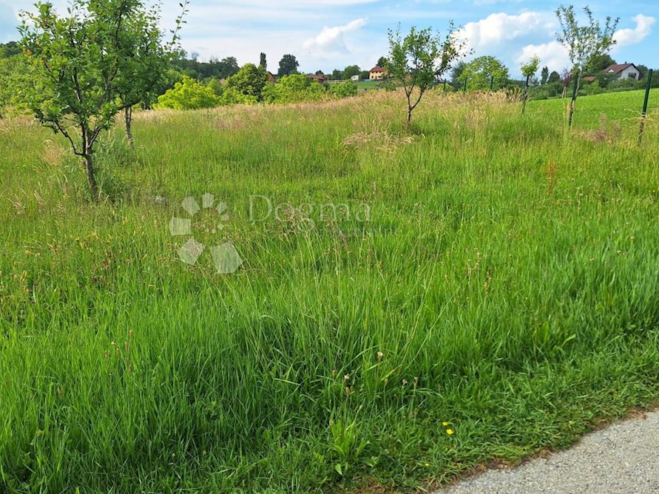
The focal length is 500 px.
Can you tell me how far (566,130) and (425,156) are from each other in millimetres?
3427

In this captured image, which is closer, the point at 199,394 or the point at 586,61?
the point at 199,394

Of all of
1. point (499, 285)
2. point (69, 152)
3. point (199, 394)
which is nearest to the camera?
point (199, 394)

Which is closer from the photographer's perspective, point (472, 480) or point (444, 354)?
point (472, 480)

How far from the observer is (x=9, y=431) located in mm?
2247

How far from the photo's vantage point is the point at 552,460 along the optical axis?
2.61 meters

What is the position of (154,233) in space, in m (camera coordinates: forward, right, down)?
(4.92, -1.79, -0.14)

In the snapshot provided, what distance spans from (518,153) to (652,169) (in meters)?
2.00

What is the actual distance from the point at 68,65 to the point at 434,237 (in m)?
4.95

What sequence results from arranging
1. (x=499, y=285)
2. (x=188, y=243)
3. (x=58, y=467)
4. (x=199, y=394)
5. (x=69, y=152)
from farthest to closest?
(x=69, y=152), (x=188, y=243), (x=499, y=285), (x=199, y=394), (x=58, y=467)

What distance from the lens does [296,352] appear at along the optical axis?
3056 mm

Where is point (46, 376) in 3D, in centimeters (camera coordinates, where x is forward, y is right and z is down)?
(267, -159, 73)

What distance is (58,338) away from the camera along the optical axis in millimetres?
3073

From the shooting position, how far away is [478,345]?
3293 mm

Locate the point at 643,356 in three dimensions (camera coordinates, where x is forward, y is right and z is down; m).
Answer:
(3.44, 2.02, 0.70)

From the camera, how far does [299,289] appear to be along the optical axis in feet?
12.2

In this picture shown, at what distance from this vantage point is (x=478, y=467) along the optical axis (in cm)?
254

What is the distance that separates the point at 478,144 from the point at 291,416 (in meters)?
8.16

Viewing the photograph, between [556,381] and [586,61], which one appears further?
[586,61]

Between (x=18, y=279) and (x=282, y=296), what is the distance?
241 cm

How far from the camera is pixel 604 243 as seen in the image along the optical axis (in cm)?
483

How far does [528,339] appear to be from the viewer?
11.4ft

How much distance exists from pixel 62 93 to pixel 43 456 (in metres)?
5.10
